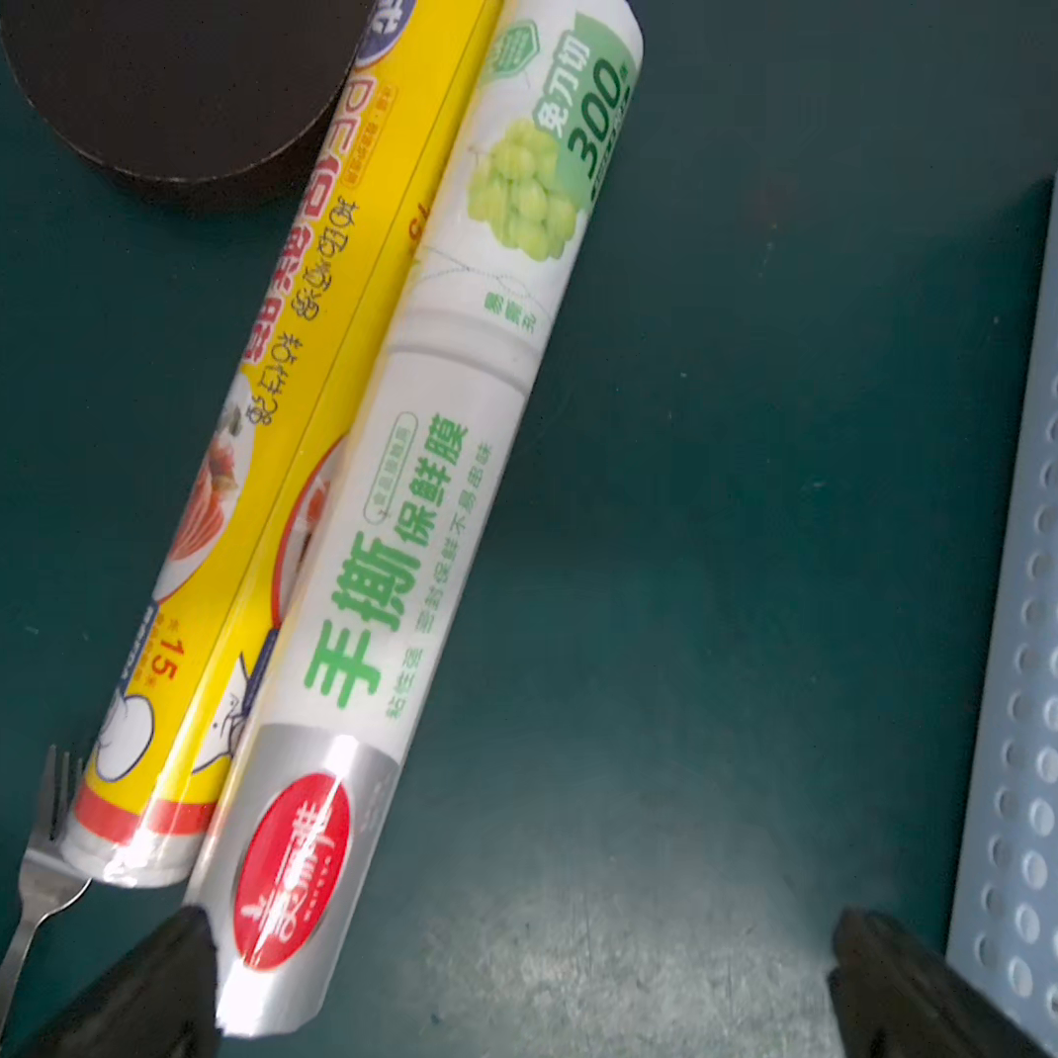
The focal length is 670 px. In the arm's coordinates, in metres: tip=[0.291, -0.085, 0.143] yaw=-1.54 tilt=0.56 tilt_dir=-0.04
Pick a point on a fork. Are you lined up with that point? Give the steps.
Fork: at (53, 883)
Going straight down, the gripper lands at: (517, 767)
Offset right in the picture: about -0.153 m
Offset up in the picture: about -0.033 m
Picture right, in the arm's axes = (cos(yaw), sin(yaw)) = (cos(-1.54), sin(-1.54)) = (0.031, -1.000)
Picture up, in the arm's axes = (-sin(yaw), cos(yaw)) = (1.000, 0.031)
Move = offset right * picture right + offset up * picture up = -0.153 * (0.031, -1.000) + (-0.033) * (1.000, 0.031) = (-0.038, 0.152) m
New position = tip + move = (0.291, -0.085) + (-0.038, 0.152) = (0.253, 0.067) m
Length of the move = sqrt((-0.038)^2 + 0.152^2) = 0.157 m
Lined up (within 0.02 m)? 0.157 >= 0.02, so no
